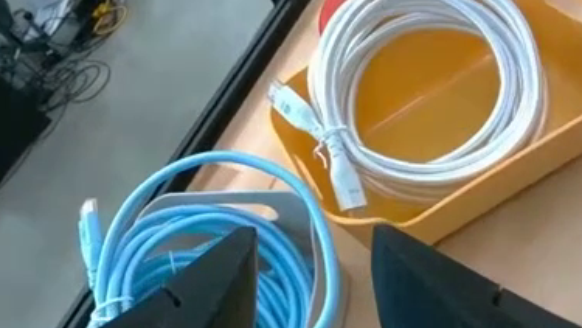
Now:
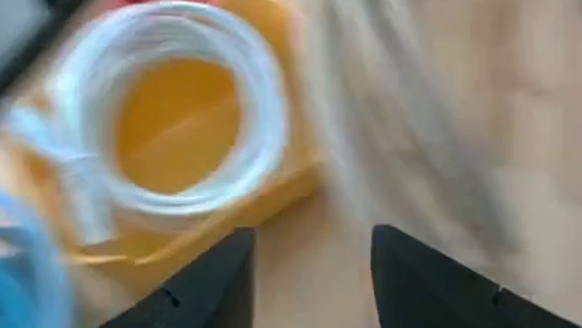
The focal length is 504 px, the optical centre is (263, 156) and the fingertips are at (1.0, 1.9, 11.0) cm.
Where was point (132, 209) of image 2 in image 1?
[384, 177]
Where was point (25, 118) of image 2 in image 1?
[282, 96]
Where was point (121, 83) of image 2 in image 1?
[366, 58]
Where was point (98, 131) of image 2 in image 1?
[347, 105]
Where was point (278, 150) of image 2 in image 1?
[536, 110]
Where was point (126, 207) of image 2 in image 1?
[377, 176]
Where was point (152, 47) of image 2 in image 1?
[394, 20]
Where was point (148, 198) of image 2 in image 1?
[399, 166]
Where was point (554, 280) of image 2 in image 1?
out of view
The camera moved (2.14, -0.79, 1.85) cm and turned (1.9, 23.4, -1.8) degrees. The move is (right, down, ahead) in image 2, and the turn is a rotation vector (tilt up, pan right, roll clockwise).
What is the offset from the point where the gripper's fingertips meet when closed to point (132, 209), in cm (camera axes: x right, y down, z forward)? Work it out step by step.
Same point in image 1: (384, 177)
Lens distortion: small
Without the rotation = (384, 177) rotated by (-1.9, -23.4, 1.8) degrees = (174, 194)
Parallax in x = 174 - 132 = 42 px
Pixels from centre = 174 - 263 = -89 px
Depth = (focal length * move right - pixels from centre * move ahead) / parallax = (504 * 2.14 - (-89) * 1.85) / 42 = (1078.56 - (-164.65)) / 42 = 1243.21 / 42 = 29.6 cm
Right of the camera = (x - centre x) * depth / focal length = (132 - 263) * 29.6 / 504 = -7.7 cm
Down from the camera = (y - centre y) * depth / focal length = (209 - 156) * 29.6 / 504 = 3.1 cm
From the fingertips = (right, down, depth) - fingertips = (-7.7, 3.1, 29.6) - (1.0, 1.9, 11.0) = (-8.7, 1.2, 18.6) cm
If I closed now, would that point be between the fingertips? no
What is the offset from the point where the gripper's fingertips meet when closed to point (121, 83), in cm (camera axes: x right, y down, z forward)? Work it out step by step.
Same point in image 1: (366, 58)
Lens distortion: small
Without the rotation = (366, 58) rotated by (-1.9, -23.4, 1.8) degrees = (160, 75)
Parallax in x = 160 - 121 = 39 px
Pixels from centre = 160 - 263 = -103 px
Depth = (focal length * move right - pixels from centre * move ahead) / parallax = (504 * 2.14 - (-103) * 1.85) / 39 = (1078.56 - (-190.55)) / 39 = 1269.11 / 39 = 32.5 cm
Right of the camera = (x - centre x) * depth / focal length = (121 - 263) * 32.5 / 504 = -9.2 cm
Down from the camera = (y - centre y) * depth / focal length = (83 - 156) * 32.5 / 504 = -4.7 cm
From the fingertips = (right, down, depth) - fingertips = (-9.2, -4.7, 32.5) - (1.0, 1.9, 11.0) = (-10.2, -6.6, 21.5) cm
If I closed now, would that point be between the fingertips? no
